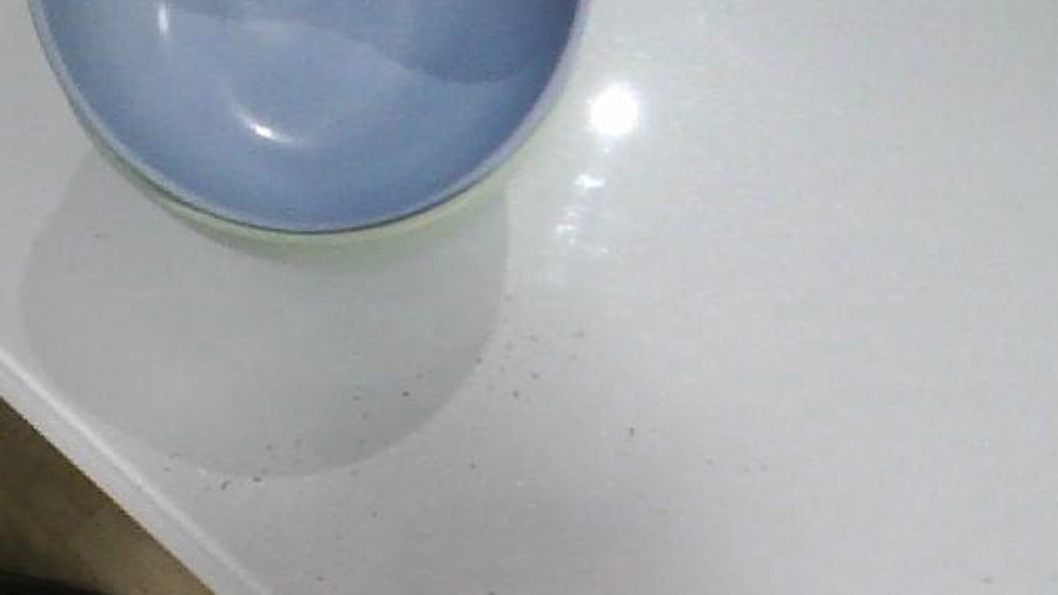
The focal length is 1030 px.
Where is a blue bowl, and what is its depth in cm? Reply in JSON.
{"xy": [295, 83], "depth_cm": 30.9}
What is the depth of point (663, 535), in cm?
29.3
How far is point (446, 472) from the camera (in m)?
0.296
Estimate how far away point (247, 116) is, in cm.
30.5
